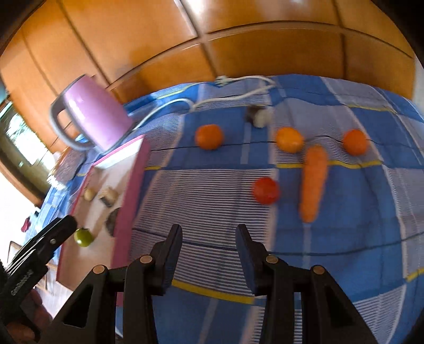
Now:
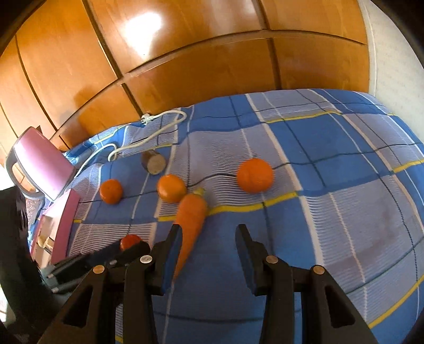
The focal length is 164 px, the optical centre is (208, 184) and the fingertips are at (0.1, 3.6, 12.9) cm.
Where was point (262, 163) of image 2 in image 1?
[362, 134]
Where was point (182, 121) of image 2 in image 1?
[273, 87]
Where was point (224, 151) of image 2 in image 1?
[321, 119]
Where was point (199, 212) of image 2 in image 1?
[326, 161]
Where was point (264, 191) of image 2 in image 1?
[359, 156]
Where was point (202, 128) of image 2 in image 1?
[295, 97]
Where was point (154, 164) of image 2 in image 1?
[261, 118]
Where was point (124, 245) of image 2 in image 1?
[263, 186]
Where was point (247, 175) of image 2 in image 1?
[352, 140]
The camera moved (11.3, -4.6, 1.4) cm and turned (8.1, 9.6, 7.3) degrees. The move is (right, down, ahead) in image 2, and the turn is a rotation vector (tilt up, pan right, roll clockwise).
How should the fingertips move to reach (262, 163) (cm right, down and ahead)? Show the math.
Match in image 1: (362, 134)
Lens distortion: too large to triangulate
Depth by eye ≈ 15.7 cm
Right of the camera ≈ 5.4 cm
Down from the camera ≈ -2.1 cm
From the fingertips = (right, down, depth) - fingertips = (5.4, -2.1, 15.7) - (0.1, 3.6, 12.9) = (5.3, -5.7, 2.8) cm
Between the fingers? no
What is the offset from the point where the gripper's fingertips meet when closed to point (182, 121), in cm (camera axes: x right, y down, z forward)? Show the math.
Match in image 1: (273, 87)
Lens distortion: too large to triangulate
Depth by eye ≈ 32.1 cm
Right of the camera ≈ -5.4 cm
Down from the camera ≈ -13.3 cm
From the fingertips = (right, down, depth) - fingertips = (-5.4, -13.3, 32.1) - (0.1, 3.6, 12.9) = (-5.5, -16.9, 19.2) cm
Between the fingers? no
